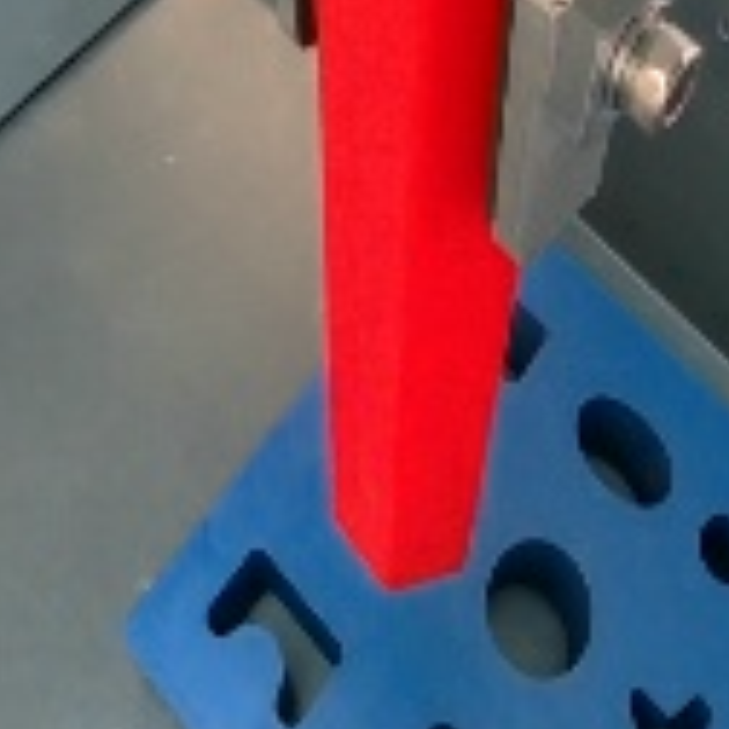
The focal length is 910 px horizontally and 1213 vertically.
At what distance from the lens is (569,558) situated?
0.380 meters

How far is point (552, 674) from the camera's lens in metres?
0.407

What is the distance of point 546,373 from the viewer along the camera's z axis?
1.333 feet

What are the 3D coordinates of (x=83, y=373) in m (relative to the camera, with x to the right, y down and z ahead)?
(-0.142, 0.003, 0.462)

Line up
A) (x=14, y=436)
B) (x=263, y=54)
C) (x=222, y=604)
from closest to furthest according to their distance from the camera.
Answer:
1. (x=222, y=604)
2. (x=14, y=436)
3. (x=263, y=54)

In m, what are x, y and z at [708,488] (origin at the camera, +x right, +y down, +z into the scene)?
(0.148, 0.040, 0.388)

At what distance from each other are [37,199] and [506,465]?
0.282 meters

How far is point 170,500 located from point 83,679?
7.0 centimetres

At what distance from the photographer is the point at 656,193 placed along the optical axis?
457 millimetres

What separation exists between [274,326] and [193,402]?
1.98 inches

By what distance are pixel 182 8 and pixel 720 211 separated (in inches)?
12.75

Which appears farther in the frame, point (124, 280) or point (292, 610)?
point (124, 280)

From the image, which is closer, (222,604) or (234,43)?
(222,604)

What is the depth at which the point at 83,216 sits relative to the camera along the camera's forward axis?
49.3cm

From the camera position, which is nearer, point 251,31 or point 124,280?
point 124,280

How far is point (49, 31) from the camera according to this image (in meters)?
0.517

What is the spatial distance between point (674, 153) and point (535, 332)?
0.100 meters

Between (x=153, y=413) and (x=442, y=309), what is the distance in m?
0.310

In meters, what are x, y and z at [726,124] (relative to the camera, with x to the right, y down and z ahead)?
(0.169, -0.084, 0.410)

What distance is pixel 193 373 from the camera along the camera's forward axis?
462 mm

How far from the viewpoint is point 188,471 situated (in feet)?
1.460

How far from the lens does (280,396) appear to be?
45.8 cm

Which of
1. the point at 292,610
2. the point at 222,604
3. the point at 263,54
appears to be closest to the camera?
the point at 222,604
